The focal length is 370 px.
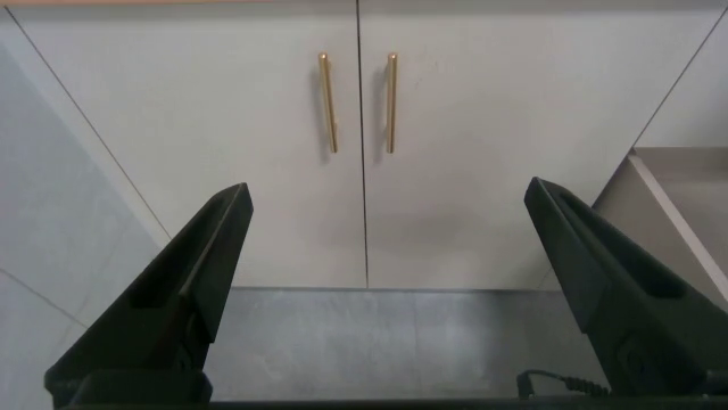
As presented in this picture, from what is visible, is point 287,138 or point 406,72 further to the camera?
point 287,138

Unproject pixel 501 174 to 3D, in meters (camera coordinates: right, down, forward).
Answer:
(0.226, -0.055, 0.588)

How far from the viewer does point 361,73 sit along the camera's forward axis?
46.2 cm

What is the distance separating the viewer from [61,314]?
546mm

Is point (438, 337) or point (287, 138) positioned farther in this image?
point (438, 337)

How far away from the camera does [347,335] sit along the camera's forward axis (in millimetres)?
914

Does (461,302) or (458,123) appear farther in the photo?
(461,302)

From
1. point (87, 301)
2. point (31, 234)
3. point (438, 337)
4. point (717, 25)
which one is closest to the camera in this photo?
point (717, 25)

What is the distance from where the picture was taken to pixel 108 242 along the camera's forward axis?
24.82 inches

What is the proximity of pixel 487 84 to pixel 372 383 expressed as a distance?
0.681 m

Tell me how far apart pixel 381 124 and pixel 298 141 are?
12.5cm

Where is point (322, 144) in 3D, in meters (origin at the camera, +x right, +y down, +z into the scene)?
(-0.054, -0.096, 0.548)

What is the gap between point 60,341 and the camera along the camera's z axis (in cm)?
54.5

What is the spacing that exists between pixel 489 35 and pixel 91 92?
0.512m

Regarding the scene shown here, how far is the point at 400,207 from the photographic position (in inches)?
25.75

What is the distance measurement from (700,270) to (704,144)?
216mm

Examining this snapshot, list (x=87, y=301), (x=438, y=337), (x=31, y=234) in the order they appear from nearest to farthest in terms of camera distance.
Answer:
(x=31, y=234), (x=87, y=301), (x=438, y=337)

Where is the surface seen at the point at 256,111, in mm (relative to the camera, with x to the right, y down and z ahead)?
(-140, -134, 507)

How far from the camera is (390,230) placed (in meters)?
0.708

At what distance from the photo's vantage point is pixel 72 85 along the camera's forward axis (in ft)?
1.596

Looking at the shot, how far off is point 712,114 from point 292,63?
57.1 centimetres

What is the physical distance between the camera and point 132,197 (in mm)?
651

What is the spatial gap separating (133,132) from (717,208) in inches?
38.94
